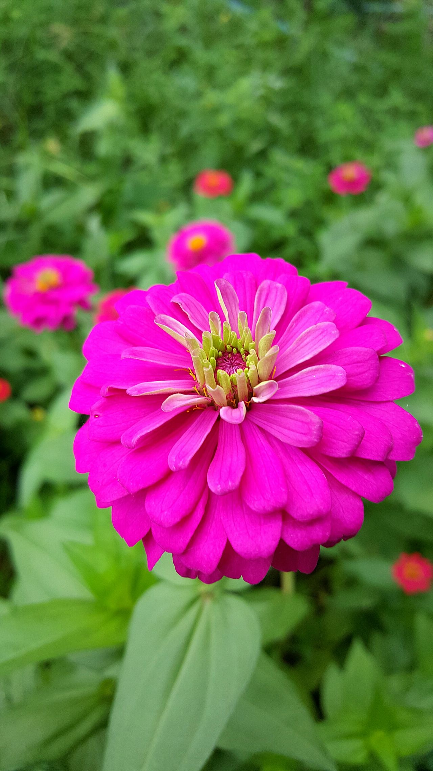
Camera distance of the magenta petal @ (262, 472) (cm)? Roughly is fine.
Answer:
15
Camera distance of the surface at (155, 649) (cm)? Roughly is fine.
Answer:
19
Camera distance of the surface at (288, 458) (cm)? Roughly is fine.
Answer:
15
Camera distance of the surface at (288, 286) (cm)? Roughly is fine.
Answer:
18
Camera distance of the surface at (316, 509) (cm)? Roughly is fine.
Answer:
14
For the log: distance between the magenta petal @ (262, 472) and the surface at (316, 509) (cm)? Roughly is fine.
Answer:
2
